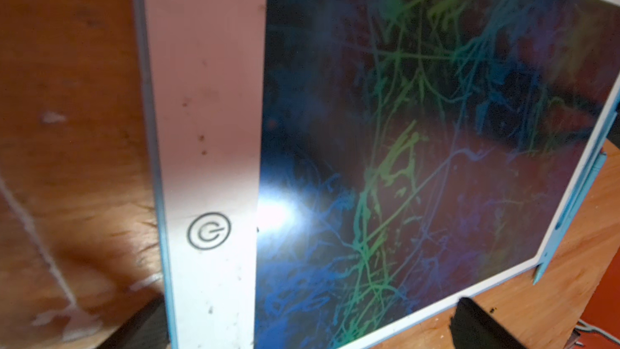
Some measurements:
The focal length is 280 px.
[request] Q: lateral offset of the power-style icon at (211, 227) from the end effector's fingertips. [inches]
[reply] Looks like 1.2 inches left.
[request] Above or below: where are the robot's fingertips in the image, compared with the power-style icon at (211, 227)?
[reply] In the image, the robot's fingertips are below the power-style icon at (211, 227).
